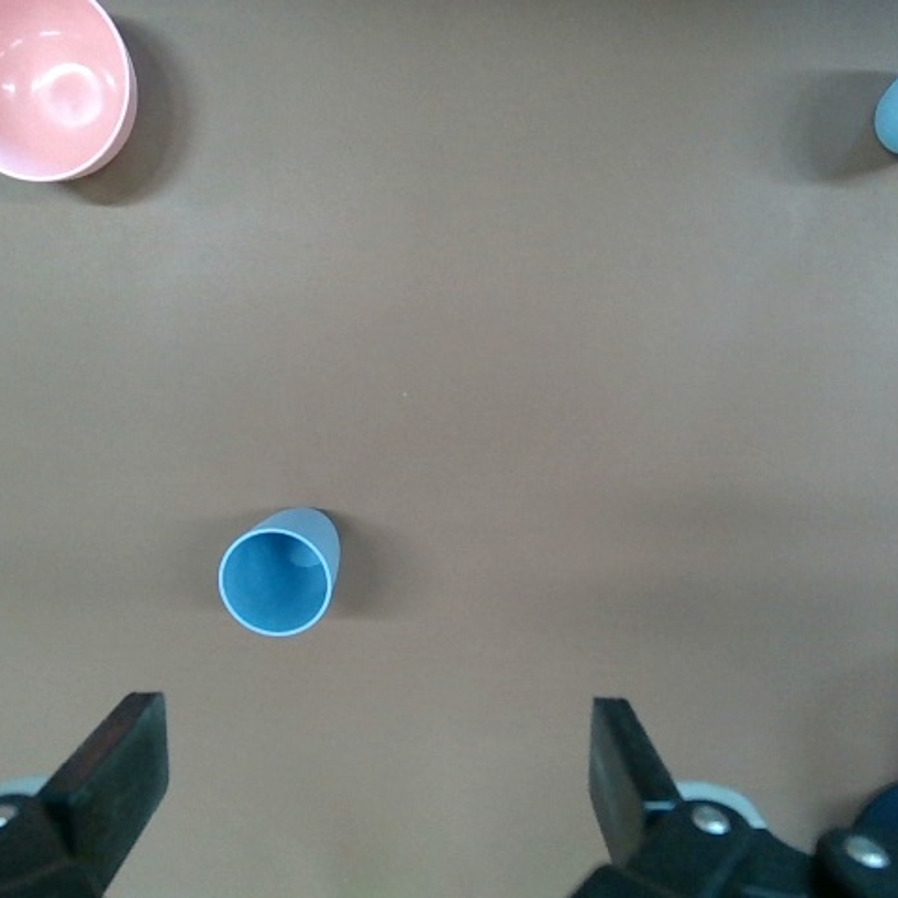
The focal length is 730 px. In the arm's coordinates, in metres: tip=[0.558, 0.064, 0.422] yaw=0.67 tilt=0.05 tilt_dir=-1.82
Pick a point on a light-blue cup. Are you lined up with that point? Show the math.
Light-blue cup: pixel (281, 565)
Where the gripper would land: (436, 447)
Error right in the image ~ -0.125 m
Error up in the image ~ -0.091 m
Image right, in the arm's axes = (cos(yaw), sin(yaw)) = (cos(0.67), sin(0.67)) = (0.784, 0.621)
Image up, in the arm's axes = (-sin(yaw), cos(yaw)) = (-0.621, 0.784)
Move = error right * image right + error up * image up = -0.125 * (0.784, 0.621) + (-0.091) * (-0.621, 0.784) = (-0.041, -0.149) m
New position = tip + move = (0.558, 0.064) + (-0.041, -0.149) = (0.517, -0.085) m
Length of the move = sqrt((-0.041)**2 + (-0.149)**2) = 0.155 m
Lined up (within 0.02 m)? 0.155 >= 0.02, so no
